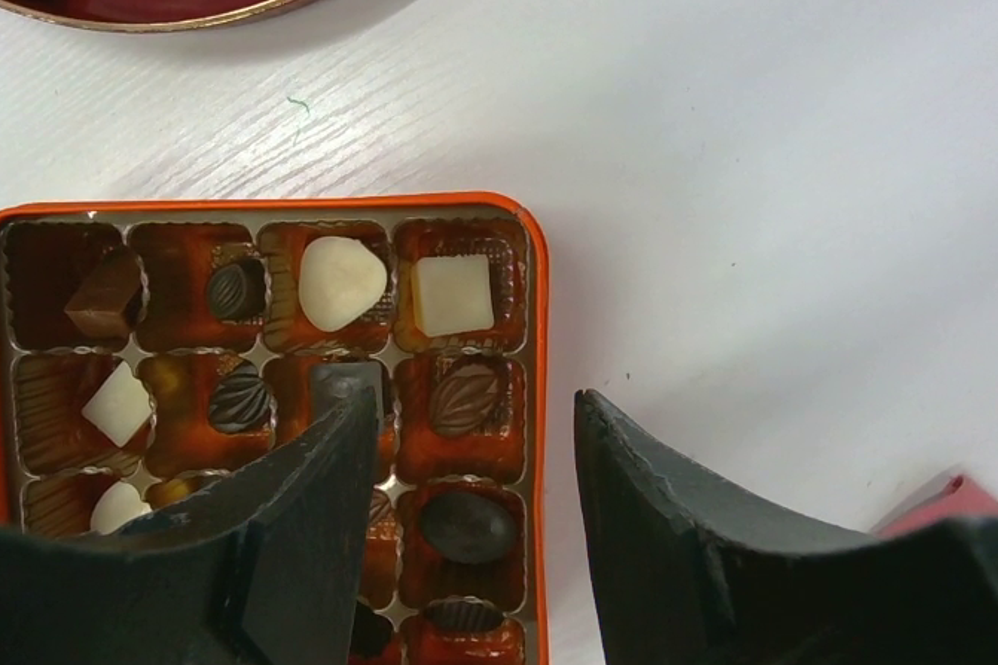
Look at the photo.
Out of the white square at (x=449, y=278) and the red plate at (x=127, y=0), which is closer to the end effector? white square
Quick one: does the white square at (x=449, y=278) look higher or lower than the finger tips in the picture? higher
